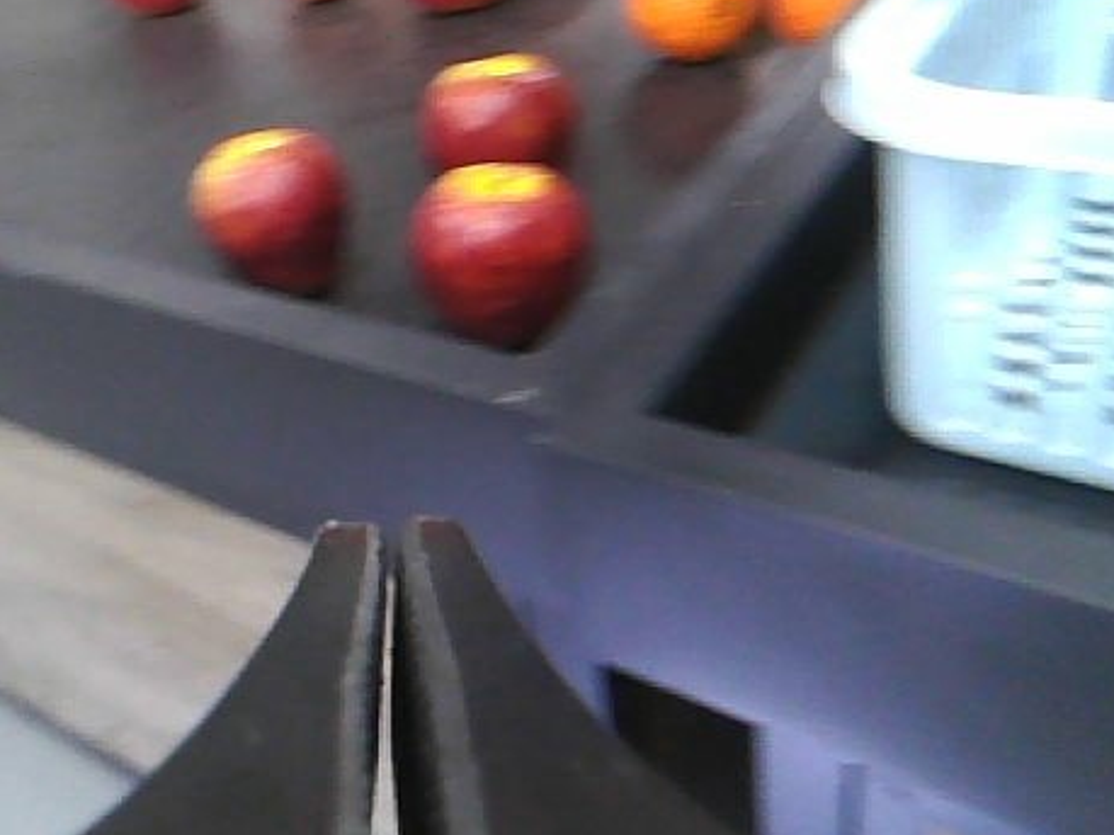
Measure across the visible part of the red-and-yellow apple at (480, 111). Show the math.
True span ≈ 8.0 cm
Edge pixels: (420, 114), (575, 107)
Span in the image = sqrt((575 - 420)^2 + (114 - 107)^2) = 155 px
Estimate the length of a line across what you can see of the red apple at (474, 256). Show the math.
True span ≈ 7.4 cm
Edge pixels: (413, 256), (586, 256)
Span in the image = 586 - 413 = 173 px
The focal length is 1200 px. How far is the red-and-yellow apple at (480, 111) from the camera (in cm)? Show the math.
Depth = focal length * true span / span in the image = 1200 * 8.0 / 155 = 61.9 cm
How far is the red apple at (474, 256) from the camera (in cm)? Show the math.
Depth = focal length * true span / span in the image = 1200 * 7.4 / 173 = 51.3 cm
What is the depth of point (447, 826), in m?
0.07
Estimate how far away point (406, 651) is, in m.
0.10
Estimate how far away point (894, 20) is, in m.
0.38
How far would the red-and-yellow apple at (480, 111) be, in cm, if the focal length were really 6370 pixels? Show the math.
Depth = focal length * true span / span in the image = 6370 * 8.0 / 155 = 328.8 cm
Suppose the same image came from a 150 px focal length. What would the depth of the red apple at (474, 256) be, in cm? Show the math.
Depth = focal length * true span / span in the image = 150 * 7.4 / 173 = 6.4 cm
